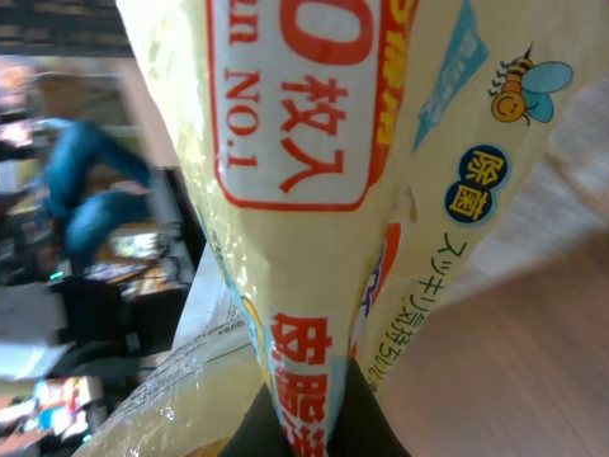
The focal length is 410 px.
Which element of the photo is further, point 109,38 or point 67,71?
point 67,71

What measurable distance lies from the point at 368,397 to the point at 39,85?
8.688ft

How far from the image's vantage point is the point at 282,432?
0.218ft

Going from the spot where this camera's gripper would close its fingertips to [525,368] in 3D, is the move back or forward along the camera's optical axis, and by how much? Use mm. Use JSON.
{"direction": "forward", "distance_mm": 91}

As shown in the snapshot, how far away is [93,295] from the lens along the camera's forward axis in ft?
1.171

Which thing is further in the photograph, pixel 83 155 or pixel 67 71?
pixel 67 71

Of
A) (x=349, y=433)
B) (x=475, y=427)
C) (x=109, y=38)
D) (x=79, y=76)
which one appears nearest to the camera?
(x=349, y=433)

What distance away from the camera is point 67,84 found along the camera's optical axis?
2241mm

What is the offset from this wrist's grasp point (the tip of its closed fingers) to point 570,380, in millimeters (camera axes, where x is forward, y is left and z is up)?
(76, -111, -30)

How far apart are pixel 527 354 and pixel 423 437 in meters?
0.093

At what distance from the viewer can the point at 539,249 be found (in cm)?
17.6

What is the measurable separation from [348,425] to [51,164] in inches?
84.57

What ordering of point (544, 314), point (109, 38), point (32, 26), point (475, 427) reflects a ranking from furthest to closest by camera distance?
point (109, 38) > point (32, 26) > point (475, 427) > point (544, 314)

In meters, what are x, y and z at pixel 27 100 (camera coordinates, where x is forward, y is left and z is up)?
(2.147, 1.434, 0.661)

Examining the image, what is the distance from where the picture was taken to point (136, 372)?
0.385 meters

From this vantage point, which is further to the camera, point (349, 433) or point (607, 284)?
point (607, 284)

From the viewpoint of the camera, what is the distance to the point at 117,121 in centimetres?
214.5

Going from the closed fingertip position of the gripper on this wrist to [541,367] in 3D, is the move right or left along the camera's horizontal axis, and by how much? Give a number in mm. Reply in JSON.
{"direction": "right", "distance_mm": 104}

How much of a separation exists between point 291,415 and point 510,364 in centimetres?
16.8

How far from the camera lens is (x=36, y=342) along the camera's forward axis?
0.320 m

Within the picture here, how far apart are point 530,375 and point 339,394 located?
16.1 cm

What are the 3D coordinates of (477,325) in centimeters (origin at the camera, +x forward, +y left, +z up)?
(20.5, -8.7, -4.9)

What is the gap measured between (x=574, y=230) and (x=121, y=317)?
0.347m

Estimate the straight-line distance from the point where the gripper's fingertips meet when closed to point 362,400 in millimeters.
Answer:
26

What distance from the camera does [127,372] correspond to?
0.380 m

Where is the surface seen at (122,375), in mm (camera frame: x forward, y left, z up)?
(378, 166, -134)

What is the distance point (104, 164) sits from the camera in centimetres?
182.3
